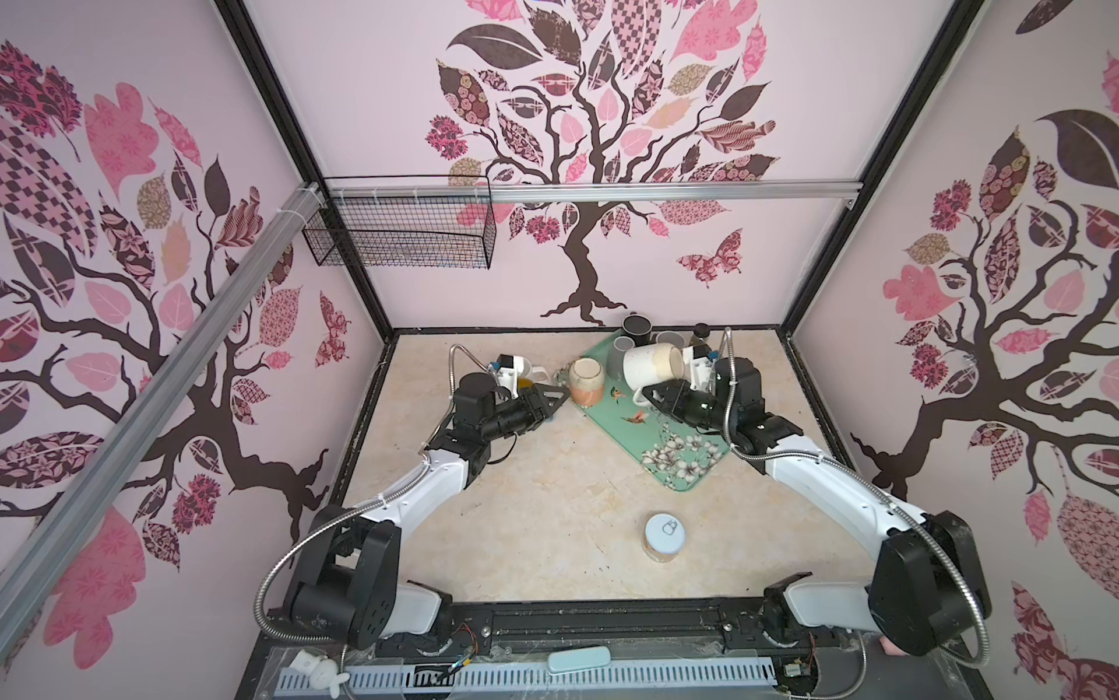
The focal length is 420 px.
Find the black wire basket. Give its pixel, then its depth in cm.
(380, 213), 95.0 cm
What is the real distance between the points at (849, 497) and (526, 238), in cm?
85.6
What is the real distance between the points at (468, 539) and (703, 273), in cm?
89.3
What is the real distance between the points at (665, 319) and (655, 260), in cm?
21.9
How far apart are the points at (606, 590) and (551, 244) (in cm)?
79.6
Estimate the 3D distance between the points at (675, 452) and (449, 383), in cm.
57.3
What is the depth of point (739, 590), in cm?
80.4
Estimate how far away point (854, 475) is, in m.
0.516
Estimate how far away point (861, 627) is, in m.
0.523
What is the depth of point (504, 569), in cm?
82.3
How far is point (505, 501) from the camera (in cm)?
91.2
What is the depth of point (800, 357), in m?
1.237
